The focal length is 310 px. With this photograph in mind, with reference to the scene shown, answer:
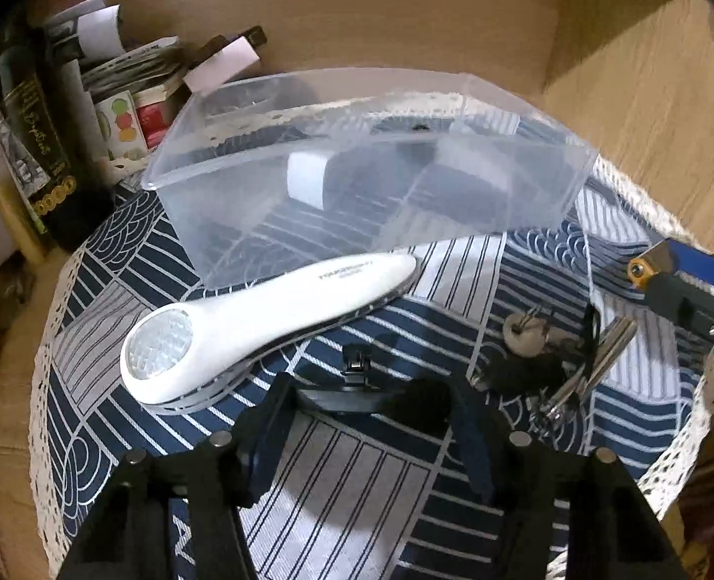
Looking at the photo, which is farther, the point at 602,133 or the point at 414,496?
the point at 602,133

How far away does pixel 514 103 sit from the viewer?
195 mm

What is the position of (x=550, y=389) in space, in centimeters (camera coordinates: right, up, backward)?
(9.2, -4.7, -12.0)

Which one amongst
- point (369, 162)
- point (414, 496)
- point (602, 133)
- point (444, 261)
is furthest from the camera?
point (602, 133)

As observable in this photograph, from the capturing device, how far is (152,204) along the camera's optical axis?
19.4 cm

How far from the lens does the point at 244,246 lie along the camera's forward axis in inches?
5.37

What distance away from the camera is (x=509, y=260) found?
175 mm

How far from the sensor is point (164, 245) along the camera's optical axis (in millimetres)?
170

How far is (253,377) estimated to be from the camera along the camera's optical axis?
0.125 metres

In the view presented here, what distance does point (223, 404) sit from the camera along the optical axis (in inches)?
4.58

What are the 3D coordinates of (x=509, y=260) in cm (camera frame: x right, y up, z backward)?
(9.5, 1.9, -17.5)

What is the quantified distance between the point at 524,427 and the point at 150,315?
16.7 cm

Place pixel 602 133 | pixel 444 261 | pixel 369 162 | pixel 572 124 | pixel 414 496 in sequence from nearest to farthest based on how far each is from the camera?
pixel 414 496 → pixel 369 162 → pixel 444 261 → pixel 602 133 → pixel 572 124

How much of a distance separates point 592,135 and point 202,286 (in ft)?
1.607

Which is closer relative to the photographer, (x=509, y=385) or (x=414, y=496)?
(x=414, y=496)

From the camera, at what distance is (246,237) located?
0.133 metres

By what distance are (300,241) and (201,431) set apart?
0.099m

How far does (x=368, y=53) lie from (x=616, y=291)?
1.193 feet

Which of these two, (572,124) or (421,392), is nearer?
(421,392)

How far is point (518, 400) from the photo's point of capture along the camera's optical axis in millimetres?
120

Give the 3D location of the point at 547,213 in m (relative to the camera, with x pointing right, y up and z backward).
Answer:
(0.136, 0.056, -0.186)

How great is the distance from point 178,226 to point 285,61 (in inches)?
11.55

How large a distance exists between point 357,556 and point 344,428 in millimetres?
53
